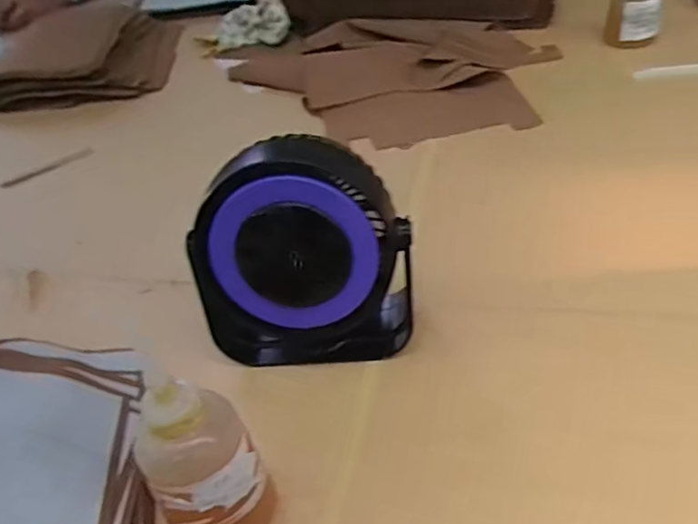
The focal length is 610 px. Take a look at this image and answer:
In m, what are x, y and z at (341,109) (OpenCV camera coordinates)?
(-0.008, -0.182, 0.755)

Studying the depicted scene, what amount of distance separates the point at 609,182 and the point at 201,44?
652mm

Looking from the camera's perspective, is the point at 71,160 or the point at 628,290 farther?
the point at 71,160

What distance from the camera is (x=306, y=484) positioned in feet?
1.29

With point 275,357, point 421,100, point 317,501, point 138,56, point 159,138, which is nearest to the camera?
point 317,501

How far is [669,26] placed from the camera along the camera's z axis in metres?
0.82

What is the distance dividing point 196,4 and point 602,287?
88.0 centimetres

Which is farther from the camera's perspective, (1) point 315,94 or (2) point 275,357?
(1) point 315,94

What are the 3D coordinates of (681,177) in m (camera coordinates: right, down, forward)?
(0.333, -0.084, 0.604)

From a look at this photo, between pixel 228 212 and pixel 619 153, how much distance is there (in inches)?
17.67

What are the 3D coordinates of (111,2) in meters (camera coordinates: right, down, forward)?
(-0.383, -0.419, 1.057)

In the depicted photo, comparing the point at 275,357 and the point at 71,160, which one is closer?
the point at 275,357

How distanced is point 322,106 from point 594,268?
1.275 ft

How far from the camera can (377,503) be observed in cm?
37.4

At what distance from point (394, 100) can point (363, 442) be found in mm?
468

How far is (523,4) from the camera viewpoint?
2.792 feet

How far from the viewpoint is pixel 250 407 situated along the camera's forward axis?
444 millimetres

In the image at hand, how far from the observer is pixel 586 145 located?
26.10 inches

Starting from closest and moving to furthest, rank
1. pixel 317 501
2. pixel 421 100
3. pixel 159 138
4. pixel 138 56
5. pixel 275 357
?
pixel 317 501, pixel 275 357, pixel 421 100, pixel 159 138, pixel 138 56

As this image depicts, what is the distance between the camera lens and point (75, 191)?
78.0 centimetres

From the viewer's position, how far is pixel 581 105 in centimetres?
70.7

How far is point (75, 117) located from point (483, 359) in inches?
25.46

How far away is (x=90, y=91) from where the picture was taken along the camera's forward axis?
858mm
